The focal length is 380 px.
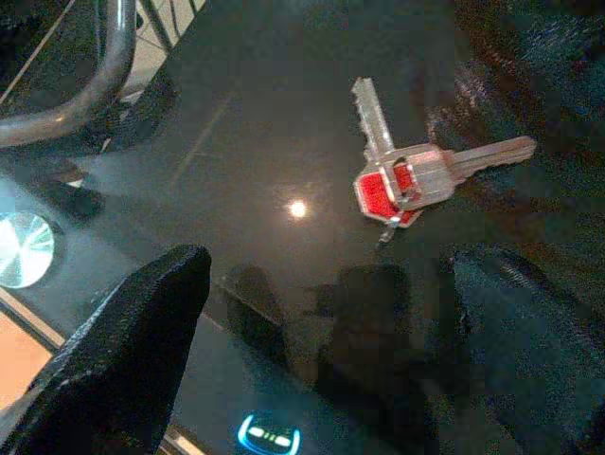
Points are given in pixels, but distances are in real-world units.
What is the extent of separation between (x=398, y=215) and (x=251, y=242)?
0.169ft

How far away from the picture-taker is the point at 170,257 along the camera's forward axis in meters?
0.09

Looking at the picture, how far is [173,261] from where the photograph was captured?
0.09 m

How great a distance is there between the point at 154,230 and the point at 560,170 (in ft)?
0.47

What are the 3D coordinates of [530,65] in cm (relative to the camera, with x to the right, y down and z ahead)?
(8.4, -6.0, 13.9)

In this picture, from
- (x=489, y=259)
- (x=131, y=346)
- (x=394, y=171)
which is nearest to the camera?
(x=131, y=346)

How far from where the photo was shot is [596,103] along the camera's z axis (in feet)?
0.43

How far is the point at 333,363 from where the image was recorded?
0.413ft

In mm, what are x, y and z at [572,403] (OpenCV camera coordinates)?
(43, 28, 61)

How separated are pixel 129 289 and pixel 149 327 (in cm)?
1.0

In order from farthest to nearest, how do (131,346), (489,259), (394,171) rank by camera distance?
1. (394,171)
2. (489,259)
3. (131,346)

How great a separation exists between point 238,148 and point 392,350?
91 mm

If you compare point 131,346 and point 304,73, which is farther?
point 304,73

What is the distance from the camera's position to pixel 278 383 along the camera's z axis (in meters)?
0.13

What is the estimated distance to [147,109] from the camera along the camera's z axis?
15.3 cm

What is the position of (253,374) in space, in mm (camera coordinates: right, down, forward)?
(-16, 49, 126)

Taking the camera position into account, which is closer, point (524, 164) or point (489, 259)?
point (489, 259)

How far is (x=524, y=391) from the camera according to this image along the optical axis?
0.07 meters

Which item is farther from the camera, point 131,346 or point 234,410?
point 234,410

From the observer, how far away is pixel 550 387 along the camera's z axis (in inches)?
2.55

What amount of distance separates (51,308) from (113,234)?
3.3cm

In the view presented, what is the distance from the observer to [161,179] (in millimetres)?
145

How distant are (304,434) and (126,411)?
0.07 metres
